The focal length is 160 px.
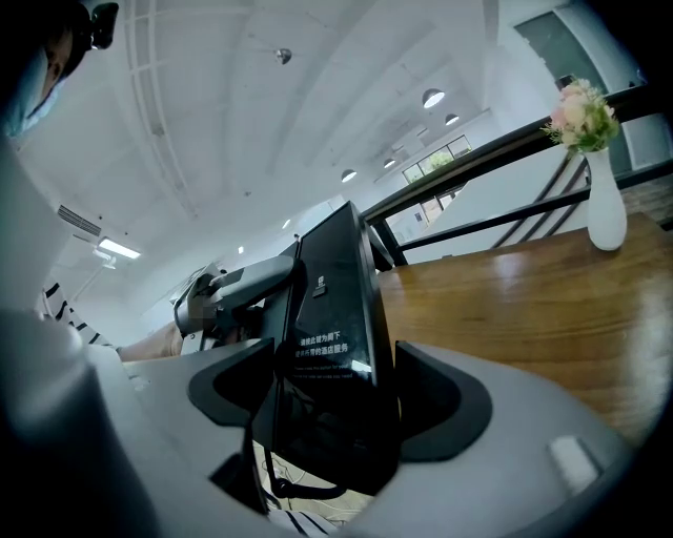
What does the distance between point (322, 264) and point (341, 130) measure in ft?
19.663

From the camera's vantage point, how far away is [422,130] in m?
4.355

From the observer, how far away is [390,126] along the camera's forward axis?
4386 mm

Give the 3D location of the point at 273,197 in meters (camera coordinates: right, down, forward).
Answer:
(-2.010, -2.292, 4.798)

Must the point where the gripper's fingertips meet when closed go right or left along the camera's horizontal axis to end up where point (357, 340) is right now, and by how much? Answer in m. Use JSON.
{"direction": "right", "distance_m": 0.020}

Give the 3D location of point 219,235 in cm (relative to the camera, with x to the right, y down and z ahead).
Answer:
(-370.9, -98.6, 439.5)

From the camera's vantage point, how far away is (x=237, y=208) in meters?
4.340

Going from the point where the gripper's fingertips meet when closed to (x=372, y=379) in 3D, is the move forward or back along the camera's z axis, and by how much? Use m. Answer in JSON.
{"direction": "back", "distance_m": 0.032}

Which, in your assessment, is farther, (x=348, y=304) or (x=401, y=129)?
(x=401, y=129)

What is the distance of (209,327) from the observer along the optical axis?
5.54 inches

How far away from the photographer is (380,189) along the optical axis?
6.477m

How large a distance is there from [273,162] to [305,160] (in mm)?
1086

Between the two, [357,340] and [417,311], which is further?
[417,311]

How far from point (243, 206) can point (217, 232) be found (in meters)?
1.190

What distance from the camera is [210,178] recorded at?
326.5 cm

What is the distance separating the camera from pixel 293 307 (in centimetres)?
12.5

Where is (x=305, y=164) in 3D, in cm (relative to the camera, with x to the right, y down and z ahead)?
(-99.4, -343.7, 476.2)

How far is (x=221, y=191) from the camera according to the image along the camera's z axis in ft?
12.575

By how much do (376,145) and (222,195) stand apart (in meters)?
5.784

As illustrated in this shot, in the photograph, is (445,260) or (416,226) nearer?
(445,260)

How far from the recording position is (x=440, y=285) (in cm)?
51.4

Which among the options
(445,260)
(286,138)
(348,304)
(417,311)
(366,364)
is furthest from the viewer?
(286,138)

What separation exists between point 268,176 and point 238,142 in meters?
1.487

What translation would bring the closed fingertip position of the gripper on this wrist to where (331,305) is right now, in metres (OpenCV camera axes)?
(0.005, -0.026, 0.002)

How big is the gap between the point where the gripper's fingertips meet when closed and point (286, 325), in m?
0.035

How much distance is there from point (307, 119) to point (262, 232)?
149.45 inches

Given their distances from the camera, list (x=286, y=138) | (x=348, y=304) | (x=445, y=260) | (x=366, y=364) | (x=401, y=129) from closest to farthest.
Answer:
1. (x=366, y=364)
2. (x=348, y=304)
3. (x=445, y=260)
4. (x=286, y=138)
5. (x=401, y=129)
